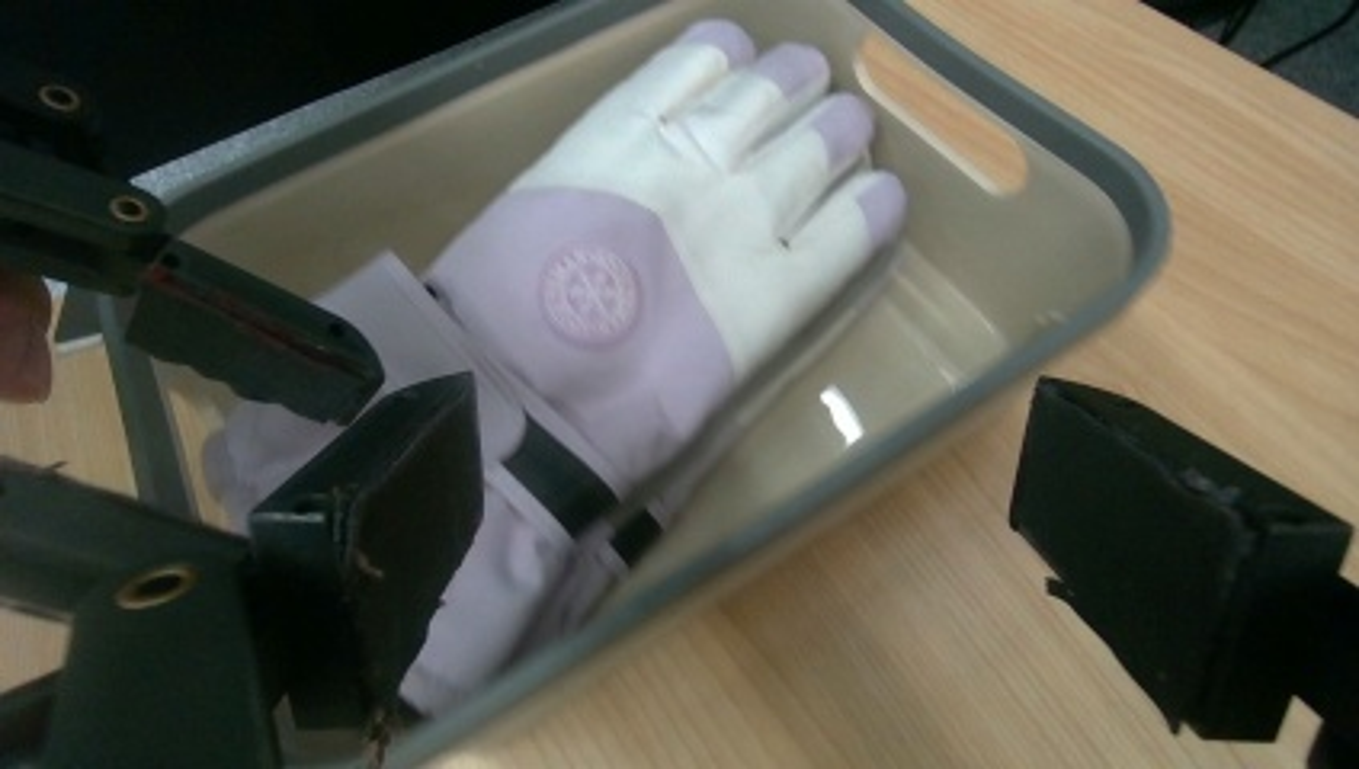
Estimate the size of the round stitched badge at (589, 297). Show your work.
Real span ~ 2.9 cm
Edges: (589, 245), (589, 344)
Span in the image = 344 - 245 = 99 px
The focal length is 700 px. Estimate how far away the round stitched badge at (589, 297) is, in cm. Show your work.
Depth = focal length * real span / span in the image = 700 * 2.9 / 99 = 20.5 cm
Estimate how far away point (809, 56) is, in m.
0.26
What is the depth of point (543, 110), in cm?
26.0
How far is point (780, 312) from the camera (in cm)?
21.1
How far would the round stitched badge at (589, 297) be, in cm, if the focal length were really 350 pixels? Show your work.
Depth = focal length * real span / span in the image = 350 * 2.9 / 99 = 10.3 cm
